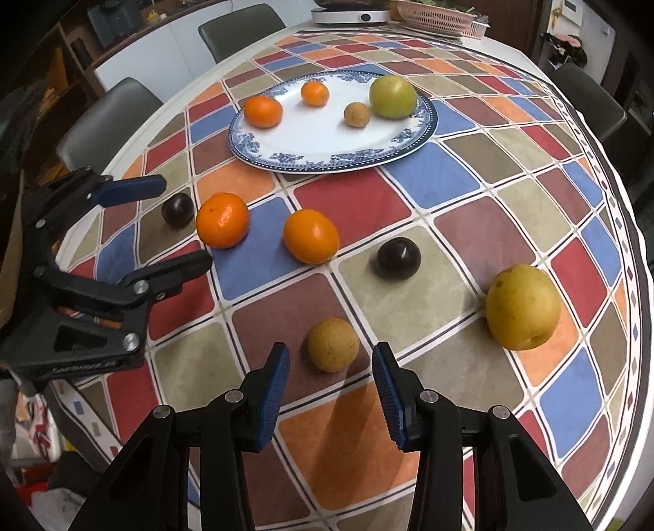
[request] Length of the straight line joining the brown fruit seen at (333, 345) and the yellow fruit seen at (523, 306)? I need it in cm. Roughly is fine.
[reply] 10 cm
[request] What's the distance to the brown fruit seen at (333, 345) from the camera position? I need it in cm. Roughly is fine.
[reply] 12 cm
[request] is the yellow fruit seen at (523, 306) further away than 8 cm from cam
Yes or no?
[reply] Yes
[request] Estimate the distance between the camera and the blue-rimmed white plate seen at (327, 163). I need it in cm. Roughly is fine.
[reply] 18 cm
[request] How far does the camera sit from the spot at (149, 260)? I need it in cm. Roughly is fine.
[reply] 18 cm
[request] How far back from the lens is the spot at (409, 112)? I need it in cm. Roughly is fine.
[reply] 20 cm
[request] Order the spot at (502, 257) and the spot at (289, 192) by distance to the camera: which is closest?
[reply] The spot at (502, 257)
